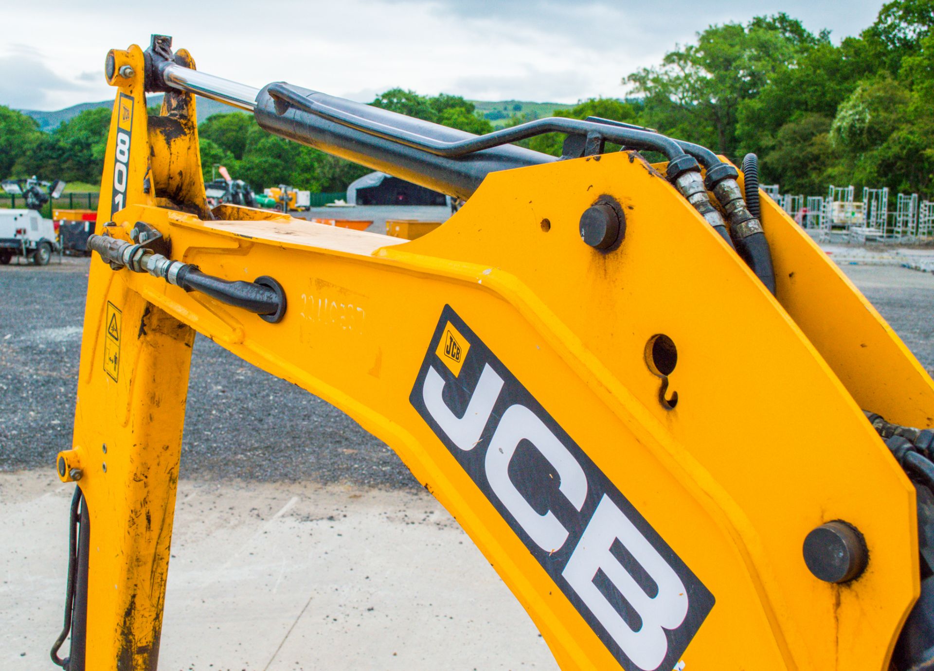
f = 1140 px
Q: What's the depth to the bolt near (836,552) (cm)? A rough figure will do. Leave out the unit.
A: 112
Q: Would you say the bolt near (836,552) is wider than 3.9 centimeters?
A: Yes
